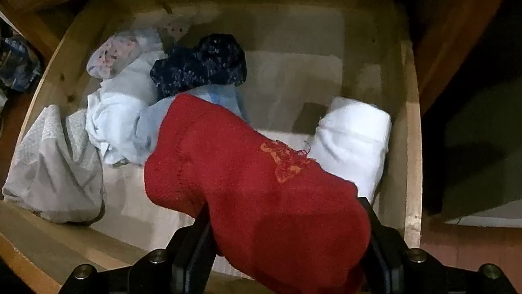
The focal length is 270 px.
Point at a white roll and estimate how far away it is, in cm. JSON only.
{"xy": [354, 142], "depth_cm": 17.3}
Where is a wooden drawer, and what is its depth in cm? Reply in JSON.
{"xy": [410, 142], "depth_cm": 15.2}
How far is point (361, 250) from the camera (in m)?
0.081
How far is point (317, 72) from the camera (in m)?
0.256
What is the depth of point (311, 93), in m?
0.247
